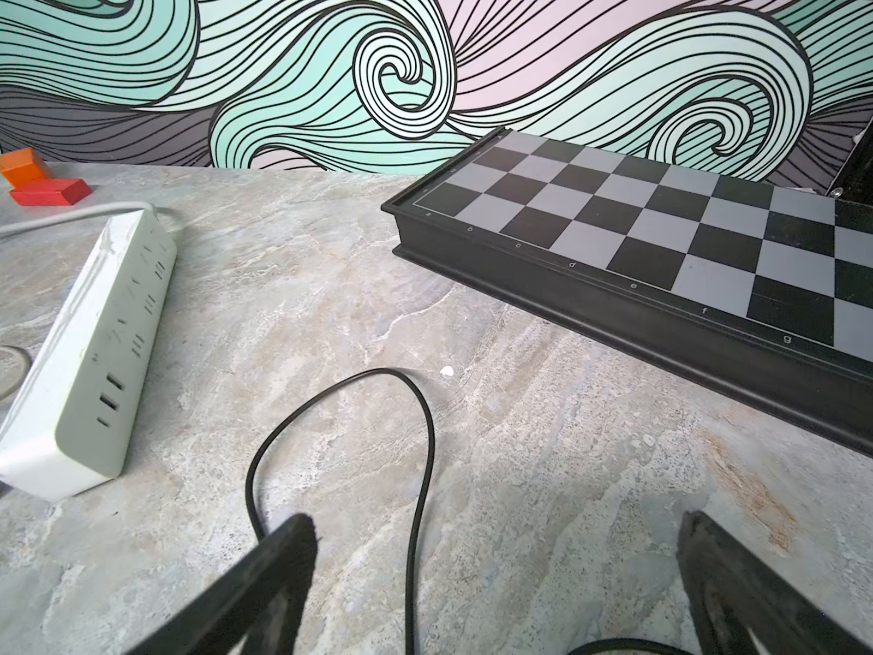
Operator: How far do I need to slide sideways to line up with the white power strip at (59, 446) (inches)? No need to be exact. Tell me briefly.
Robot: Looks like 8 inches to the left.
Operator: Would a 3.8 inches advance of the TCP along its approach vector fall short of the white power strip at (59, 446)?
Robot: Nope.
